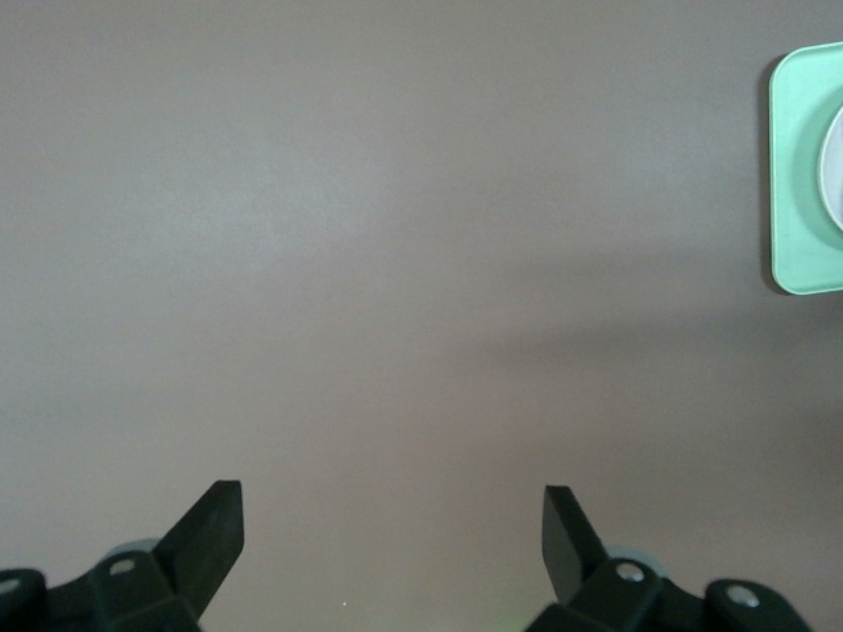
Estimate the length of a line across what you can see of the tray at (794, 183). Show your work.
Real size ~ 26.5 cm
Edges: (805, 48), (805, 294)
Size in pixels = 294 - 48 = 246 px
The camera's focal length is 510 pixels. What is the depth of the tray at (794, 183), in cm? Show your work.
Distance = focal length * real size / size in pixels = 510 * 26.5 / 246 = 54.9 cm
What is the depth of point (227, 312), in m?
0.591
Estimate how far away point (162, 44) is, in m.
0.541
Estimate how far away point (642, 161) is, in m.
0.562
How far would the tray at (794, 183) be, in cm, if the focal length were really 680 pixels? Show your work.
Distance = focal length * real size / size in pixels = 680 * 26.5 / 246 = 73.3 cm
